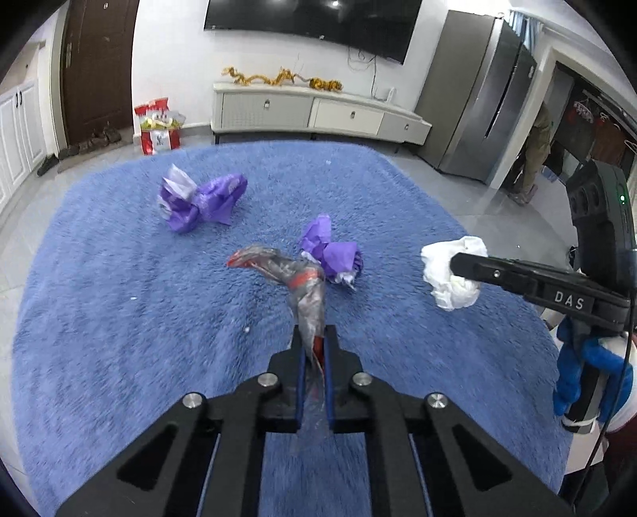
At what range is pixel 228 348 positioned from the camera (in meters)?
0.151

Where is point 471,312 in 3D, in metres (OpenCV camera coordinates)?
(0.162, 0.047, 0.215)

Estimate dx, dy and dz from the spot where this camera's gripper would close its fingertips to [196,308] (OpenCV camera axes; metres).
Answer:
(-0.087, -0.005, 0.033)

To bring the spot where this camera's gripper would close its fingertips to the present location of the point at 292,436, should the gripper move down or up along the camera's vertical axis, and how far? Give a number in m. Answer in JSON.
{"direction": "down", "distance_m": 0.067}

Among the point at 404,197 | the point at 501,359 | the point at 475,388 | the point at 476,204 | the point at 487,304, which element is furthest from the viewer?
the point at 476,204

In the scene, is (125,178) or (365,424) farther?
(125,178)

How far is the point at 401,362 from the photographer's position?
6.63 inches

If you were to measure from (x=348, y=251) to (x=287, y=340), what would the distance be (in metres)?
0.079

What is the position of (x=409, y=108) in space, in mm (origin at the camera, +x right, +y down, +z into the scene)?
(922, -1556, 1883)

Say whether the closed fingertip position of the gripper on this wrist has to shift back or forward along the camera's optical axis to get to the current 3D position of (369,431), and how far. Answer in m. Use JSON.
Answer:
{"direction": "back", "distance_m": 0.068}

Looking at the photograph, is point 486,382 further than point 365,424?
Yes

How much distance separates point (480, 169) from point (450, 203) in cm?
111.3

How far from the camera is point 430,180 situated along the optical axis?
1705mm

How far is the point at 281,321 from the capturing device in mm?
173

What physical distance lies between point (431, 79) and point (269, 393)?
8.559 ft

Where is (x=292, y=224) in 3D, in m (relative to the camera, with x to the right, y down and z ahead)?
(-0.023, -0.044, 0.244)

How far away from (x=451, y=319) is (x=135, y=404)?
268 mm

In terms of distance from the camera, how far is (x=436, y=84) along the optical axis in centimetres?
156.0

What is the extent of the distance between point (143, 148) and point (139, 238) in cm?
160.5

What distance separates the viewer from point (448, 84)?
4.773 ft

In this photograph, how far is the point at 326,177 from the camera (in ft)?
1.050

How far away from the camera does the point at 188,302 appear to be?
0.540 feet

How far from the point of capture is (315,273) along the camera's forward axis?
5.16 inches

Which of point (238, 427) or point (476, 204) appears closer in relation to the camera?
point (238, 427)

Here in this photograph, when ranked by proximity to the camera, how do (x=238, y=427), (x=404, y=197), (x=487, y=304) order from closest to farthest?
(x=238, y=427) → (x=487, y=304) → (x=404, y=197)

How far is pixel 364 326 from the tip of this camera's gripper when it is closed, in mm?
66

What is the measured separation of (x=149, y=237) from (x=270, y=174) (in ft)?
0.563
